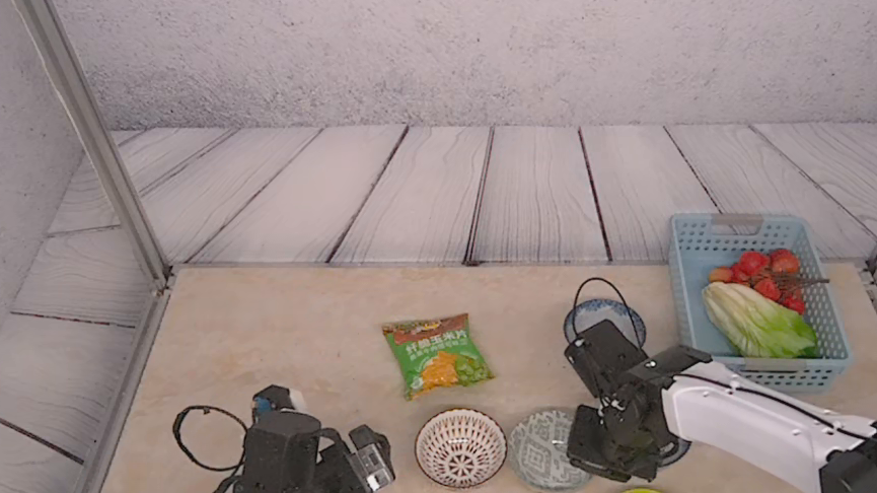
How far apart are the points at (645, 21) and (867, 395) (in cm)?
59.8
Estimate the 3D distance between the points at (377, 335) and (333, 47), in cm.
40.4
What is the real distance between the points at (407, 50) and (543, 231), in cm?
37.0
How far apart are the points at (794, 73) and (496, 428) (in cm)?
61.4
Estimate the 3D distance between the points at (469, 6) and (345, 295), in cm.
48.0
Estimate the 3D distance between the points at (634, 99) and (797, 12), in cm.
22.3
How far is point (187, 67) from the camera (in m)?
1.015
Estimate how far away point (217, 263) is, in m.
1.269
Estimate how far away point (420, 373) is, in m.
1.063
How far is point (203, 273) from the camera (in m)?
1.254
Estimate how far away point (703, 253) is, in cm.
123.9
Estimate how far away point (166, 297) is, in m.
1.226
